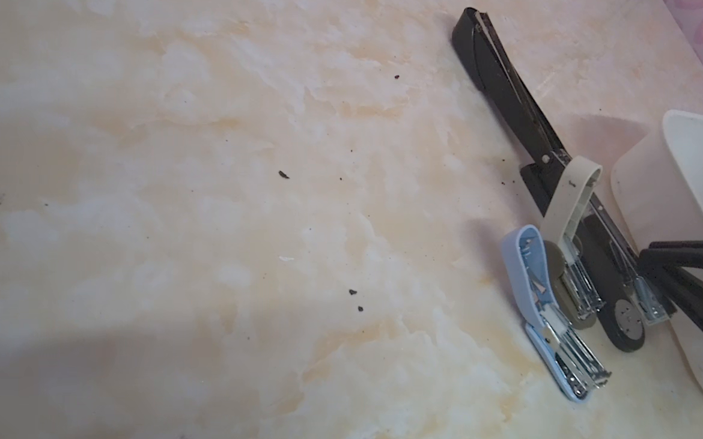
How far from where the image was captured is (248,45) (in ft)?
0.885

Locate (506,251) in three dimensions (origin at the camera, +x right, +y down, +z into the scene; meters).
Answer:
(0.096, 0.019, 0.240)

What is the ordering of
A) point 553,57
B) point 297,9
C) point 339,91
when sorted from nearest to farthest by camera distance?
point 339,91, point 297,9, point 553,57

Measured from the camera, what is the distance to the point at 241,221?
216 mm

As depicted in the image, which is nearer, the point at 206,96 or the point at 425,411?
the point at 425,411

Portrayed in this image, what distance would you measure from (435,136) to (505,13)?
0.712ft

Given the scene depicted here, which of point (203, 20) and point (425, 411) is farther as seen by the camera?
point (203, 20)

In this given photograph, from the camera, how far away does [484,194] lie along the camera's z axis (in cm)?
29.3

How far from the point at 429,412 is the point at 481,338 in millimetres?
57

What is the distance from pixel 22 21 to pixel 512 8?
1.384 ft

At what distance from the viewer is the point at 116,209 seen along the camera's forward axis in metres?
0.197

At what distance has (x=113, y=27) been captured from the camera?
0.785 ft

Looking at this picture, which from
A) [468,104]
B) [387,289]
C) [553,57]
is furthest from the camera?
[553,57]

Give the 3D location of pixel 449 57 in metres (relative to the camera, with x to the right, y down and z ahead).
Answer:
(0.086, -0.132, 0.350)

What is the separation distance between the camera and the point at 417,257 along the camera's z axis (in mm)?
247

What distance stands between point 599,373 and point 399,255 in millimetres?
144

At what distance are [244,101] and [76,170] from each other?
0.092m

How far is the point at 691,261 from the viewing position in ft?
0.779

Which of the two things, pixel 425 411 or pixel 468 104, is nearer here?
pixel 425 411

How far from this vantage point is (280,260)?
0.214 meters

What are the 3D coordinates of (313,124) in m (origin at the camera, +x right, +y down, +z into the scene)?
(-0.023, -0.056, 0.262)

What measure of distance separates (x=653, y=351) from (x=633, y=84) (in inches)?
13.34

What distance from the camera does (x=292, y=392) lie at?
188mm
